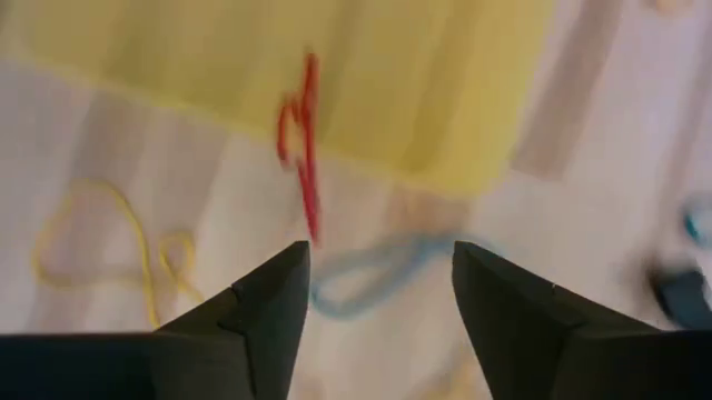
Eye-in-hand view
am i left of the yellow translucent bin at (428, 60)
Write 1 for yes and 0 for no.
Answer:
1
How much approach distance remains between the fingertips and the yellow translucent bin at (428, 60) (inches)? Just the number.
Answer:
4.3
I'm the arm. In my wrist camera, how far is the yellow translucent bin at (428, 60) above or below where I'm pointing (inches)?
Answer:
2.3 up
